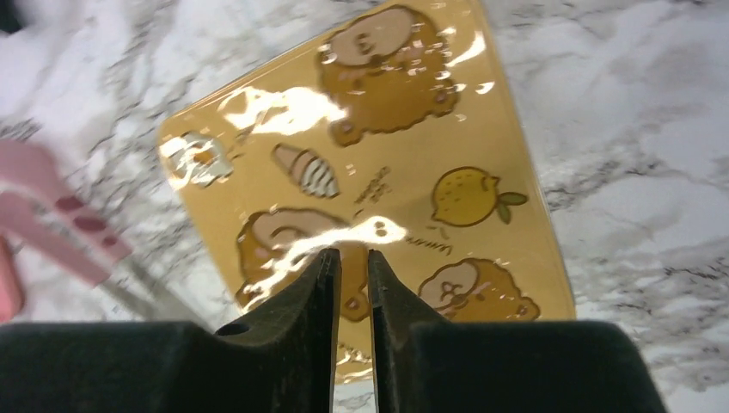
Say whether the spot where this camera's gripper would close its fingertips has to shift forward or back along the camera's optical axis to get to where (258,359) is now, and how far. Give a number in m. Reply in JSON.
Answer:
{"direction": "back", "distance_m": 0.104}

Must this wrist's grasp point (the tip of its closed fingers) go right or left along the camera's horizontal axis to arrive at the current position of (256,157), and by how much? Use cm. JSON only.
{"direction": "left", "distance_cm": 5.1}

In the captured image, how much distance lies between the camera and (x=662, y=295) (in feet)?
0.735

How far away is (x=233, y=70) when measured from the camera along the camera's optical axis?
9.59 inches

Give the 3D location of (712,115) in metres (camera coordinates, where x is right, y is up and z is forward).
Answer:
(0.178, 0.048, 0.190)

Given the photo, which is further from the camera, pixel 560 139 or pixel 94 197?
pixel 94 197

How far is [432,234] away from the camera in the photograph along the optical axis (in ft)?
0.602

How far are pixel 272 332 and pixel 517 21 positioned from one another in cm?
20.3

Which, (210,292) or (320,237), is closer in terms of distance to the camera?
(320,237)

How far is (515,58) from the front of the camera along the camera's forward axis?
0.203 meters

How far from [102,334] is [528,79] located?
8.72 inches

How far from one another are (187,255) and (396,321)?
27.2 centimetres

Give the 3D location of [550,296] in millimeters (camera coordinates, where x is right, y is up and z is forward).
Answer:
(89, -42, 179)

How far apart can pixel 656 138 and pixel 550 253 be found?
96 mm

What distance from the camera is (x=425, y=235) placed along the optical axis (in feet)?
0.605

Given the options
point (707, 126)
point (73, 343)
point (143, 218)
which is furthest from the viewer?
point (143, 218)

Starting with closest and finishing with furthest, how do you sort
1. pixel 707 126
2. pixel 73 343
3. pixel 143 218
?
pixel 73 343 → pixel 707 126 → pixel 143 218

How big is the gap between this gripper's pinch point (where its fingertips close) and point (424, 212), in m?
0.049

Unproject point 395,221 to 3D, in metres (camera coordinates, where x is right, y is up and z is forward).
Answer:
(0.014, -0.006, 0.185)

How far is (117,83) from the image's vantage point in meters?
0.267

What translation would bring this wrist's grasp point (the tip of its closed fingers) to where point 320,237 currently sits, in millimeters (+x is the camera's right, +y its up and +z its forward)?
(-19, 3, 49)

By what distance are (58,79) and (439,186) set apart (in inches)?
11.76

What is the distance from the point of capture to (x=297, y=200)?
192 millimetres

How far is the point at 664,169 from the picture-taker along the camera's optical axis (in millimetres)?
203

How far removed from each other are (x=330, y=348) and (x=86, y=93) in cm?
28.7

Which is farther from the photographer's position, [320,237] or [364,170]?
[320,237]

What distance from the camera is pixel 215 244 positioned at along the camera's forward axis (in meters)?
0.218
